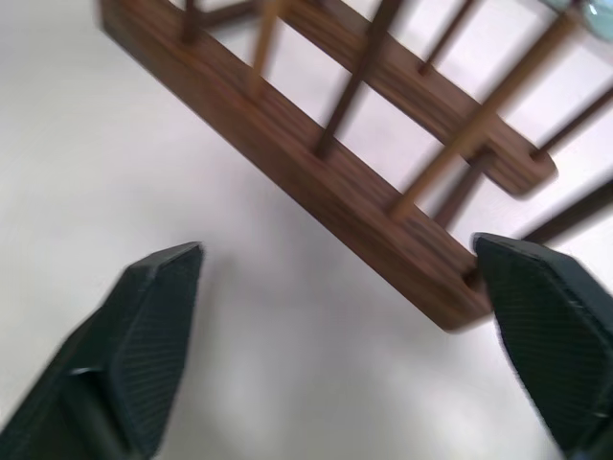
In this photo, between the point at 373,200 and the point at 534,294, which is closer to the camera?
the point at 534,294

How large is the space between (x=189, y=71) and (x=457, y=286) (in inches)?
5.06

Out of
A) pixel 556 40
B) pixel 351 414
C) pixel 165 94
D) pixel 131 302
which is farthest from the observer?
pixel 165 94

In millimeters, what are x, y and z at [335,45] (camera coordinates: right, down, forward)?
(19, -101, 206)

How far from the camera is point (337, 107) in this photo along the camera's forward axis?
12.8 cm

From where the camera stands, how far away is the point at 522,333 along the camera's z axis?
0.258 ft

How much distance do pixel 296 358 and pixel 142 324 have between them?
6.1 centimetres

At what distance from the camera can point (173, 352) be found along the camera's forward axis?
0.08m

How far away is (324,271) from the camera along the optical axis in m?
0.14

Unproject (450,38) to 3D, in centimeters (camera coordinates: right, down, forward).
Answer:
(8.1, -10.3, 20.2)

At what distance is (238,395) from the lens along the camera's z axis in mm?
104

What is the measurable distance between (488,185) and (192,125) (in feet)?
0.48

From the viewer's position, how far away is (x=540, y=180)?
19.0cm

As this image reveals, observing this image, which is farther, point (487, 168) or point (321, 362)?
point (487, 168)

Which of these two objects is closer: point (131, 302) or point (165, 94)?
point (131, 302)

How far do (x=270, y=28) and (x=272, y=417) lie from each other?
12.4cm

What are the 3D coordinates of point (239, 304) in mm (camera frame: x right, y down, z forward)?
(-19, 23, 118)

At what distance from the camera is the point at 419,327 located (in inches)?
5.30

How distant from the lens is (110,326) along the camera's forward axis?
0.202 ft

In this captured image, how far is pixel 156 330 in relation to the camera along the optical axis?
0.07m

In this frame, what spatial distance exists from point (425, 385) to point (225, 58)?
14.6 centimetres

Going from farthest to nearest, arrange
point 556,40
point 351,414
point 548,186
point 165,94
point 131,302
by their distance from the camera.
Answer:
point 548,186 > point 165,94 > point 351,414 > point 556,40 > point 131,302
